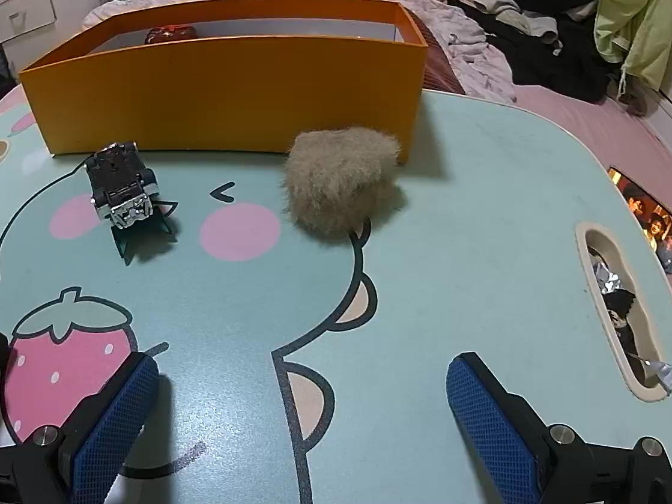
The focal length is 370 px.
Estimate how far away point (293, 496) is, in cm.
8.8
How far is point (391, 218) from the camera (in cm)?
15.9
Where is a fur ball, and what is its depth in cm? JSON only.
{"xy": [342, 188], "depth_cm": 13.9}
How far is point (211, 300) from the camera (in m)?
0.133
